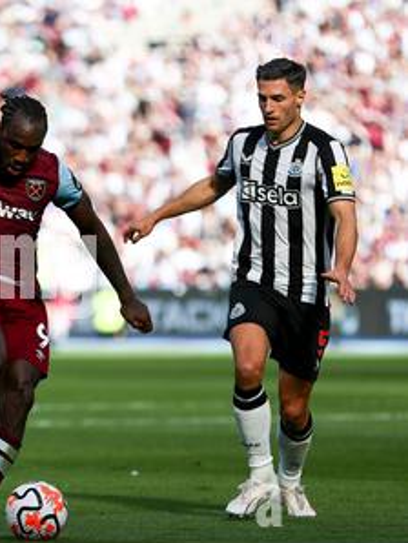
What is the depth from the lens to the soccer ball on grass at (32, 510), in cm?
1629.7
